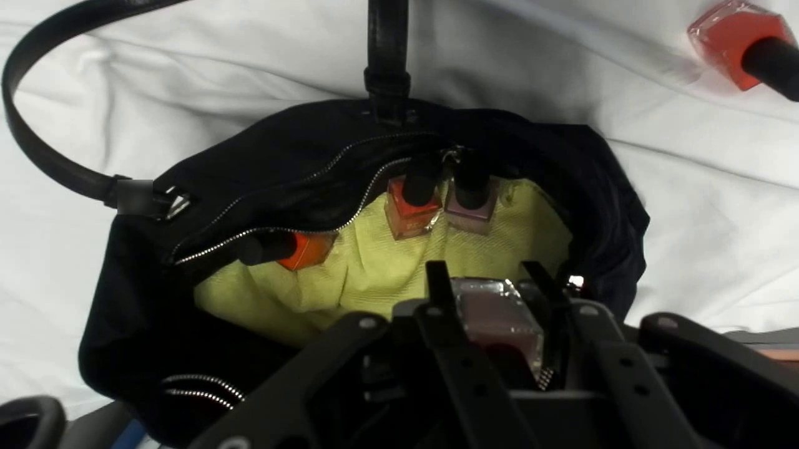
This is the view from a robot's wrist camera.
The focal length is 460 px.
The physical width of the mauve nail polish bottle at (470, 204) comes out to 2.7 cm.
In the real scene, the mauve nail polish bottle at (470, 204) and the red bottle at (741, 36) are separated by 15.0 cm, point to point.
The camera is separated from the mauve nail polish bottle at (470, 204) by 24.7 cm.
The red bottle at (741, 36) appears at a camera distance of 21.8 cm.
